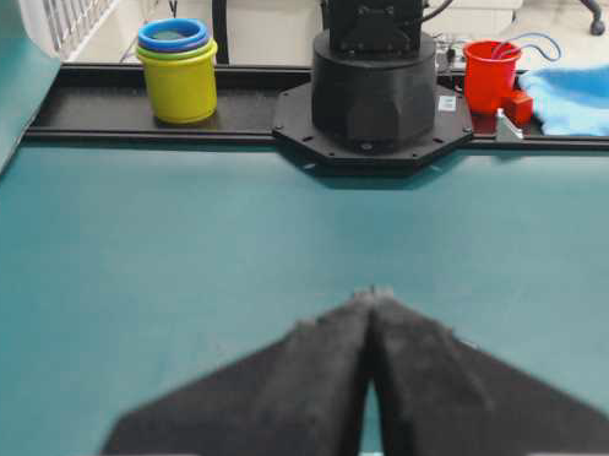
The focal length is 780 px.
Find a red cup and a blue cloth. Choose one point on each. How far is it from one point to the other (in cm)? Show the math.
Red cup: at (490, 72), depth ≈ 84.6 cm
Blue cloth: at (601, 98), depth ≈ 90.6 cm
Gap in the image plane ≈ 13.9 cm
Depth gap = 90.6 - 84.6 = 6.0 cm
Total distance = √(gap in the image plane² + depth gap²) = √(13.9² + 6.0²) = 15.1 cm
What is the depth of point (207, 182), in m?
0.79
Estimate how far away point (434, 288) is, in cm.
62.7
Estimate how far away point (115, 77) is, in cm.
98.5
